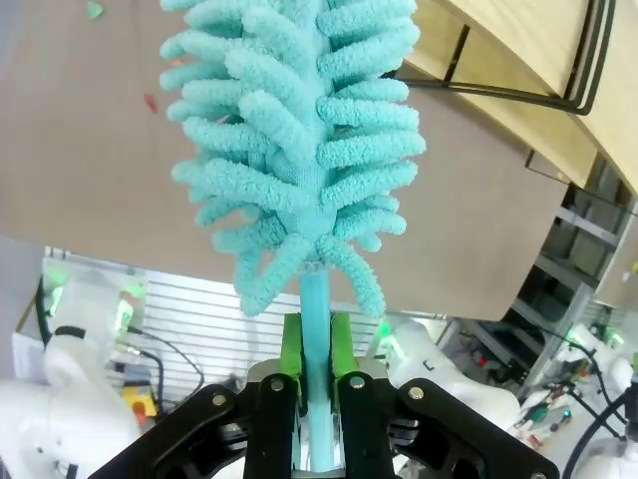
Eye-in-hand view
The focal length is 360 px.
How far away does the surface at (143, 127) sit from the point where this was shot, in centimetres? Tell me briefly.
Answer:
Relative to the camera, the surface at (143, 127) sits at a depth of 44.9 cm.
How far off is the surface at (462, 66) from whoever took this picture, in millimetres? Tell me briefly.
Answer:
The estimated depth of the surface at (462, 66) from the camera is 390 mm.
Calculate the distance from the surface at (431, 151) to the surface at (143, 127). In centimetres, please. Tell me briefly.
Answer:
Measured in 3D, the distance from the surface at (431, 151) to the surface at (143, 127) is 47.7 cm.
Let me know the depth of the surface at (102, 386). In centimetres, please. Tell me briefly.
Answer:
Seen from the camera, the surface at (102, 386) lies at a depth of 43.1 cm.
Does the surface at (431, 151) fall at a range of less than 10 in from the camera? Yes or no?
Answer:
no
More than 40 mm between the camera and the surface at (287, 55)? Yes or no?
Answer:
yes
